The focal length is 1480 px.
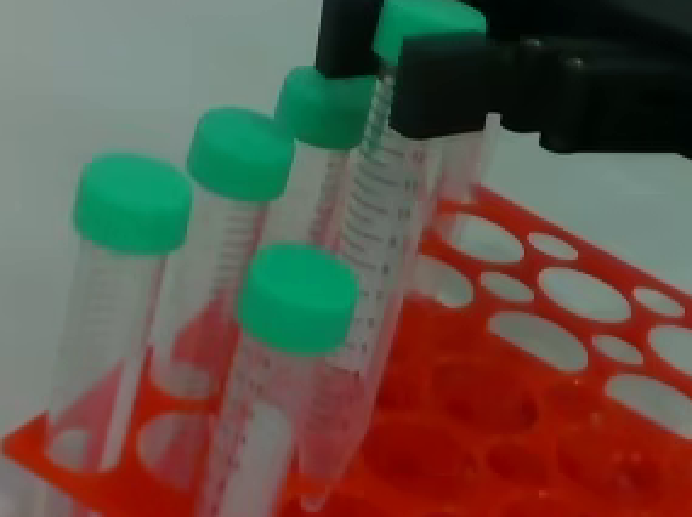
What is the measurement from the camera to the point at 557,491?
1.096 feet

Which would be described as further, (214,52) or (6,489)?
(214,52)

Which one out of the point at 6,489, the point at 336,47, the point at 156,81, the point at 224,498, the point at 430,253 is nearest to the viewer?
the point at 224,498

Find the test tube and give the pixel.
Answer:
(372, 282)

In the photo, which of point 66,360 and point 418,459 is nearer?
point 66,360

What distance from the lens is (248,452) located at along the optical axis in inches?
10.73

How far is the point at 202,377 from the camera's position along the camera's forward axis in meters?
0.317

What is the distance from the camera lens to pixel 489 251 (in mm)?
445

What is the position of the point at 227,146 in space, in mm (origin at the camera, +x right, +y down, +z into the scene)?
(-23, -21, 285)

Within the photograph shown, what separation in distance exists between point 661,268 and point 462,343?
0.203m

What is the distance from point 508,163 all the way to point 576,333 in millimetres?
207

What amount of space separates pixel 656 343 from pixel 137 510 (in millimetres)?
222

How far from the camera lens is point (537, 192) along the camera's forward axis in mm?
588

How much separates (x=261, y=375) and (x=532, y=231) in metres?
0.193

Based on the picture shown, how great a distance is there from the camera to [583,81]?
0.286m

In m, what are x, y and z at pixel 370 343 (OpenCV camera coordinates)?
(0.005, 0.018, 0.311)

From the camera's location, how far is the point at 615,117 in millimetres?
293

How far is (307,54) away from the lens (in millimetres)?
635
